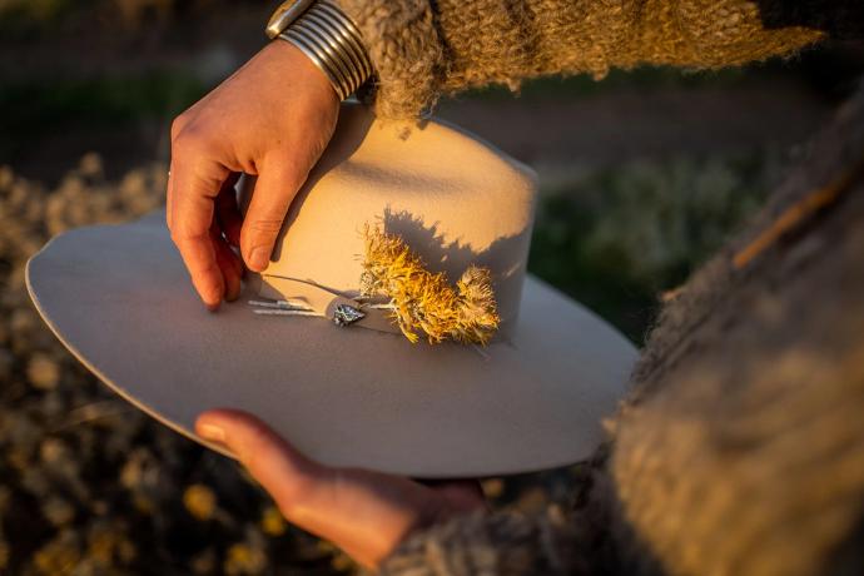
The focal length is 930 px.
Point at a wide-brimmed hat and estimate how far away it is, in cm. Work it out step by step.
Location: (357, 316)
Edge pixels: (31, 296), (627, 341)
Span in pixels = √((627 − 31)² + (341 − 296)²) = 598 px
Physical span ≈ 36.0 cm
Depth = focal length × physical span / span in pixels = 930 × 36.0 / 598 = 56.0 cm
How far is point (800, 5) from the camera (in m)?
0.57
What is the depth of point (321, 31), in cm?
54.8
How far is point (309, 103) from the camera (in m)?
0.55
